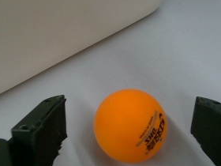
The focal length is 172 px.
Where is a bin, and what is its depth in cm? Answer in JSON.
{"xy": [23, 36], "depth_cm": 10.6}
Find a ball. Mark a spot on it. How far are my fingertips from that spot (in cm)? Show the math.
Where the fingertips would meet: at (125, 102), depth: about 11.2 cm
Ball: at (130, 125), depth: about 8.0 cm
Ahead = object depth - fingertip depth = 8.0 - 11.2 = -3.2 cm
Right of the fingertips: about 0.0 cm
Down from the fingertips: about 0.9 cm
Distance = sqrt(ahead^2 + right^2 + down^2) = sqrt((-3.2)^2 + 0.0^2 + 0.9^2) = 3.3 cm
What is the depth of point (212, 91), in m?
0.13
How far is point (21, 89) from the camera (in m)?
0.14
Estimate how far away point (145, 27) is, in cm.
17.0
